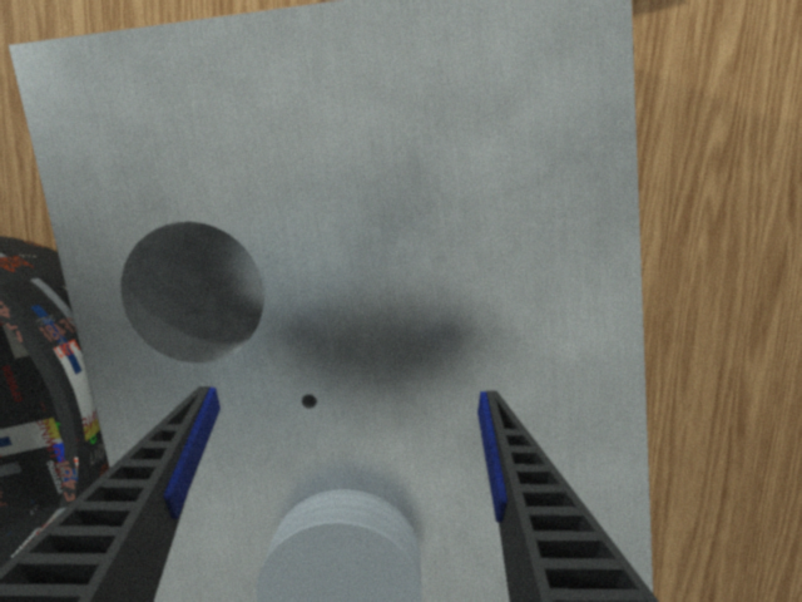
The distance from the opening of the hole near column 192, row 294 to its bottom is 6.8cm.
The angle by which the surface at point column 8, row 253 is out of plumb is 6°.
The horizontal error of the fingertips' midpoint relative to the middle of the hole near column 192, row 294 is 5.6cm.
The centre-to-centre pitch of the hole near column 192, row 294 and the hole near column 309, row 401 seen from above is 5.0cm.
